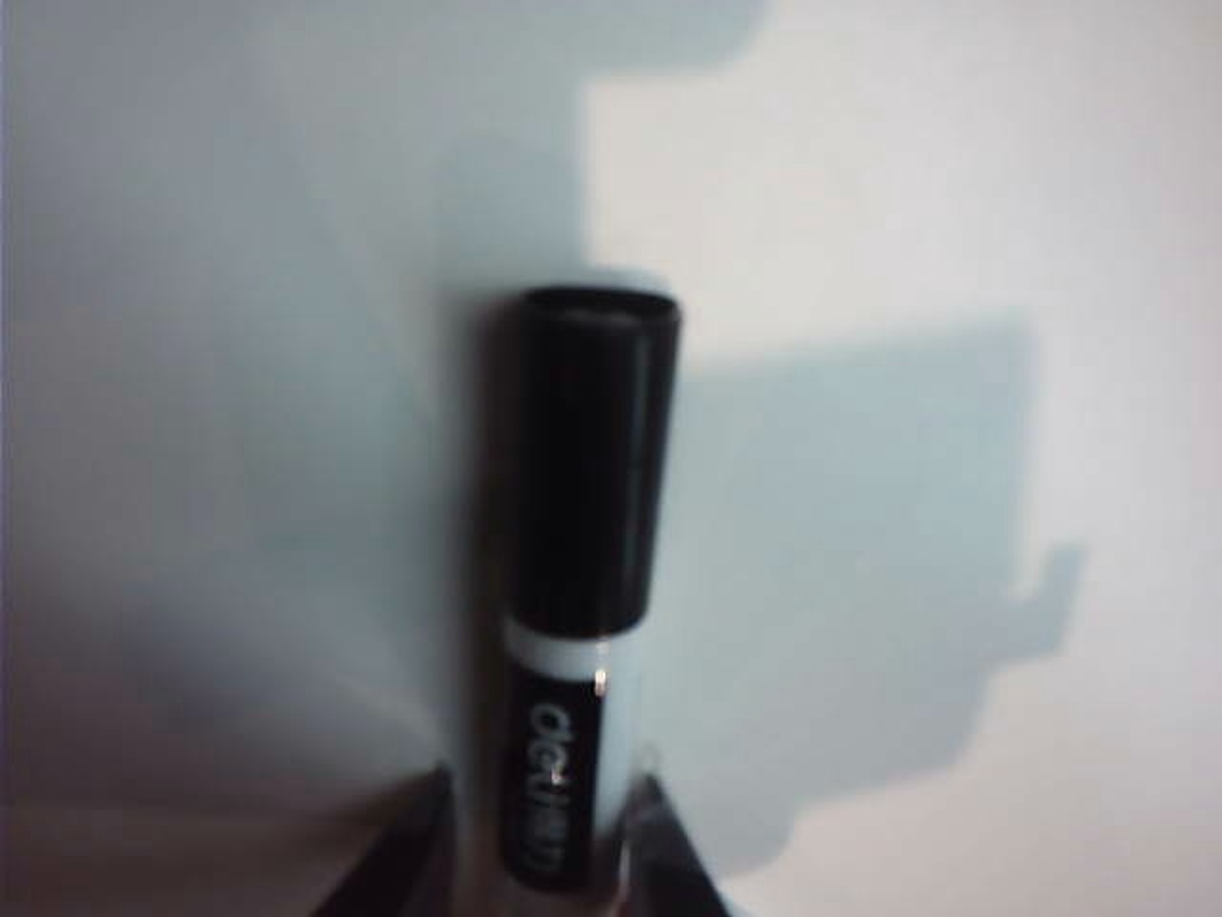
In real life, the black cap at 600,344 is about 3.2 centimeters long.
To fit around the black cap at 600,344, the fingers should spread 1.3 centimeters.
